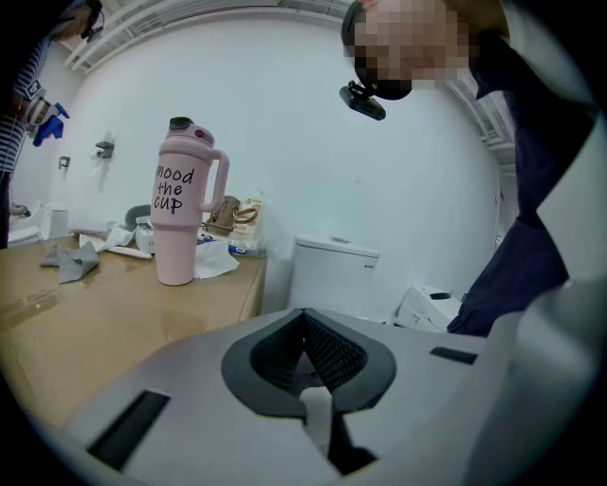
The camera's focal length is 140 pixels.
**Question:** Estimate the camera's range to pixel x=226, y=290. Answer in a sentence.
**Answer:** Measured from the camera, pixel x=226, y=290 is 21.8 centimetres away.

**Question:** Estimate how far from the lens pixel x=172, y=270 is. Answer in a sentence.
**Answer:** The distance between the lens and pixel x=172, y=270 is 18.0 centimetres.

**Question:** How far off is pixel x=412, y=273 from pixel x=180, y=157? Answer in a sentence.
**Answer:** The actual distance between pixel x=180, y=157 and pixel x=412, y=273 is close to 121.8 centimetres.

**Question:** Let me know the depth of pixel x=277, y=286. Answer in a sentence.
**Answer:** From the lens, pixel x=277, y=286 is about 71.5 centimetres away.

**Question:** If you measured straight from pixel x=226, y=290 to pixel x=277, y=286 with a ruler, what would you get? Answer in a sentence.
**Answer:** The direct distance between pixel x=226, y=290 and pixel x=277, y=286 works out to 51.8 centimetres.

